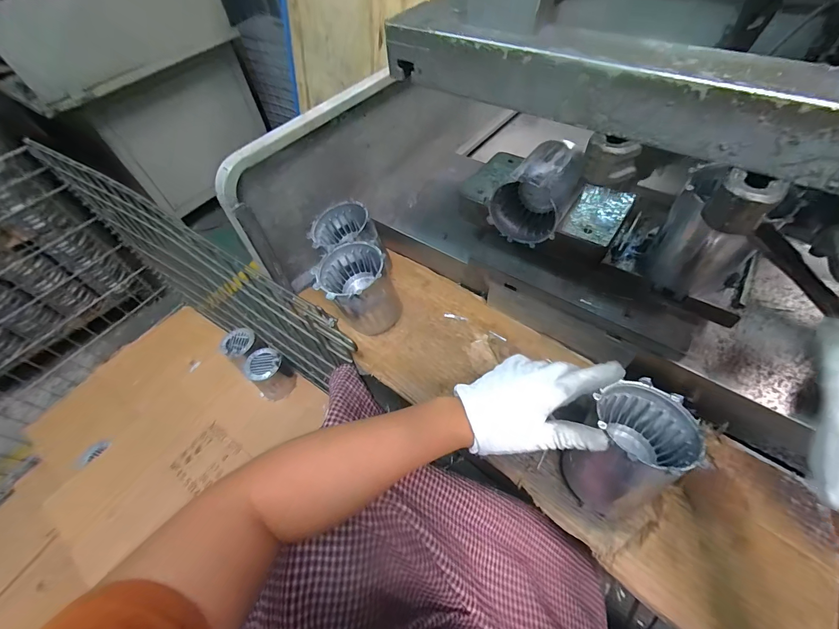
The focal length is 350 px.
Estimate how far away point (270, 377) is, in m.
0.853
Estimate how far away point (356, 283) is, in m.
0.478
